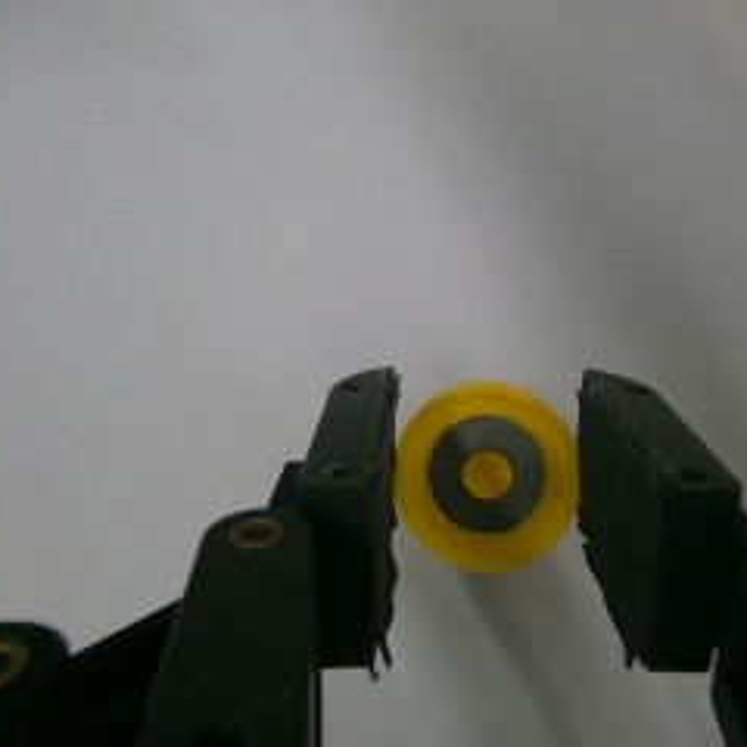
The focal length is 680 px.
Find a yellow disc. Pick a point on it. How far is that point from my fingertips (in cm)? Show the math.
Where the fingertips would meet: pixel (472, 412), depth ≈ 11.2 cm
Yellow disc: pixel (477, 552), depth ≈ 8.9 cm
Forward = object depth − fingertip depth = 8.9 − 11.2 = -2.3 cm
Right of the fingertips ≈ -0.1 cm
Down from the fingertips ≈ 1.7 cm
Distance = √(forward² + right² + down²) = √((-2.3)² + (-0.1)² + 1.7²) = 2.9 cm
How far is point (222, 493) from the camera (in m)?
0.139
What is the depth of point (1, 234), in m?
0.164
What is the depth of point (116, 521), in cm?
13.9
